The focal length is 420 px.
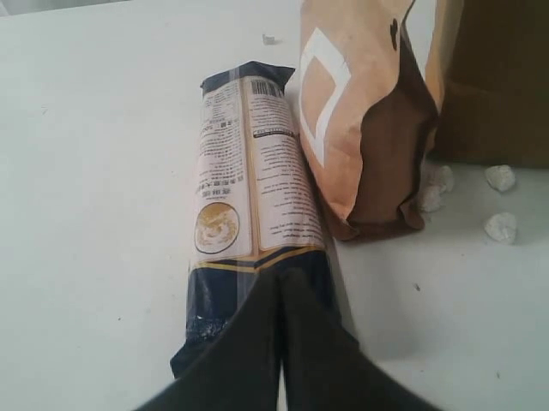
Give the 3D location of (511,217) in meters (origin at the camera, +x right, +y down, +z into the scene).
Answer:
(0.151, 0.019, 0.269)

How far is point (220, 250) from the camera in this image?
259 mm

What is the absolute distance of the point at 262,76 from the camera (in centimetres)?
39.2

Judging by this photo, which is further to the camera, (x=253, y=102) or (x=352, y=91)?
(x=253, y=102)

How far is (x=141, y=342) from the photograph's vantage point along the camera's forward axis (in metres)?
0.255

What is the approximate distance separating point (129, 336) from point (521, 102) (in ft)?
0.895

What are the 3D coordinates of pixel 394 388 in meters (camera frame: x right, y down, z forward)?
(0.018, 0.031, 0.065)

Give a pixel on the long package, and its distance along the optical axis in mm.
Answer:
[250,193], 290 mm

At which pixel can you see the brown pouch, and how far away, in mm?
(364, 128), 218 mm

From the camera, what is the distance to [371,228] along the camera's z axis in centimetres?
27.6

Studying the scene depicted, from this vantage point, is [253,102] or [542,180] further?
[253,102]

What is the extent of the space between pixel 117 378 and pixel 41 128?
299 millimetres

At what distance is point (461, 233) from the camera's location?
0.277m

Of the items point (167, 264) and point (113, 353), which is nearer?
point (113, 353)

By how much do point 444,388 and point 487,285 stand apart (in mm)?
68

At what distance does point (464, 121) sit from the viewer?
277 millimetres

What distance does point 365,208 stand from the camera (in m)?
0.263

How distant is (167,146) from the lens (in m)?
0.388

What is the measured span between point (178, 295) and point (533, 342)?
204 mm
